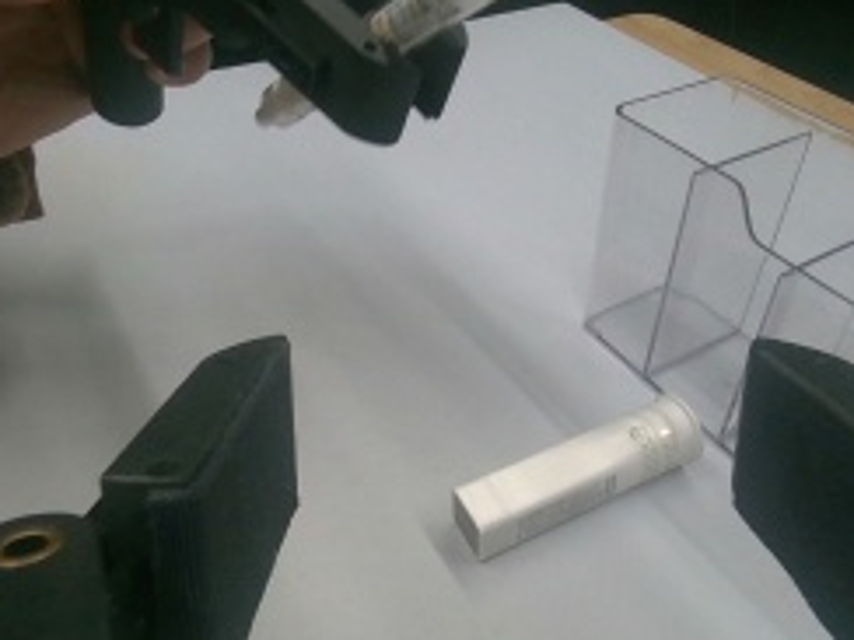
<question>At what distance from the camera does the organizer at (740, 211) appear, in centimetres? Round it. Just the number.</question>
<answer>24</answer>
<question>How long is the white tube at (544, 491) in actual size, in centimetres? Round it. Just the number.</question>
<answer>9</answer>
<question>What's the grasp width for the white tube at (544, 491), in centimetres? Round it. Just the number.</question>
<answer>2</answer>
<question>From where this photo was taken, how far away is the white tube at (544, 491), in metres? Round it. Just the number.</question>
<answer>0.25</answer>
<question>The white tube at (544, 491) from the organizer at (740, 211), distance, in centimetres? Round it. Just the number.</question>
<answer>11</answer>
